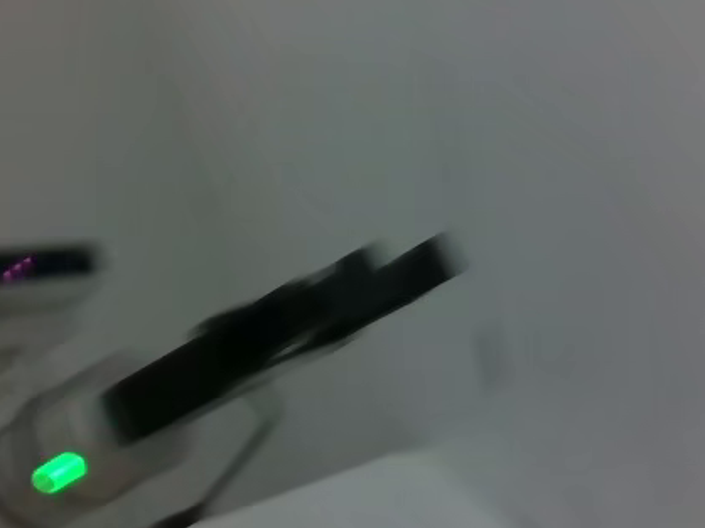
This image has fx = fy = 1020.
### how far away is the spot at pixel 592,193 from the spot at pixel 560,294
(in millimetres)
roughly 72 millimetres

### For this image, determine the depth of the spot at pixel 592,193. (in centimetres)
Maybe 46.3 centimetres.

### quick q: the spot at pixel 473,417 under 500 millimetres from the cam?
nope

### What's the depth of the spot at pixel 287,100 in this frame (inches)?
Its depth is about 31.4 inches.

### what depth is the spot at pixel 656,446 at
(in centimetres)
Roughly 47.7 centimetres.

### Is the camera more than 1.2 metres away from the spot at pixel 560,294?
nope

